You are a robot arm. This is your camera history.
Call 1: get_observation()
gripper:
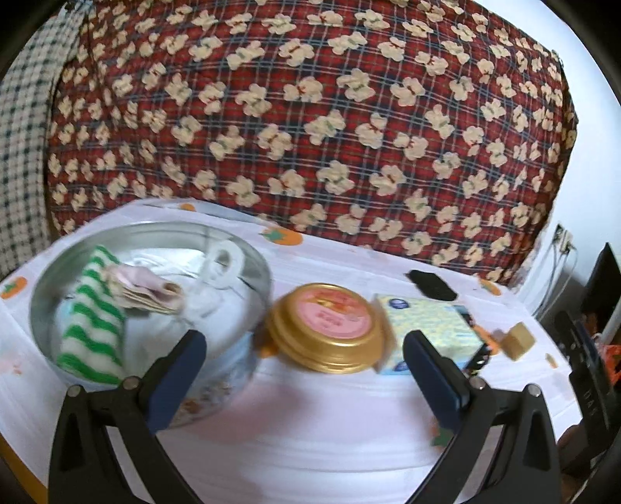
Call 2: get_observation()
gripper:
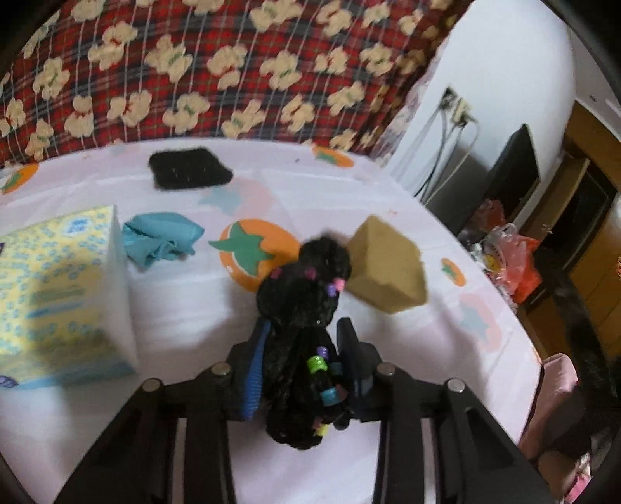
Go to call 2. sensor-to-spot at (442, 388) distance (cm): 7
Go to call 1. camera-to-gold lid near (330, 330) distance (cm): 21
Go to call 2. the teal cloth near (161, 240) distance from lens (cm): 14
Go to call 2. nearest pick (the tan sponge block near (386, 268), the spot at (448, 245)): tan sponge block near (386, 268)
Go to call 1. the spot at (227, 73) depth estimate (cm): 35
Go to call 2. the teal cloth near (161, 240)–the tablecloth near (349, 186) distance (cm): 30
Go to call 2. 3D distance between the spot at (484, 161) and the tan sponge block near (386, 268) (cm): 104
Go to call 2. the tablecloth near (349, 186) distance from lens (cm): 36
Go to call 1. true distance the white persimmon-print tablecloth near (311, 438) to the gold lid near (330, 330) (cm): 10
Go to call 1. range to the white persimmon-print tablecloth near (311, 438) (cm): 15
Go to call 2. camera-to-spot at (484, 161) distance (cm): 74
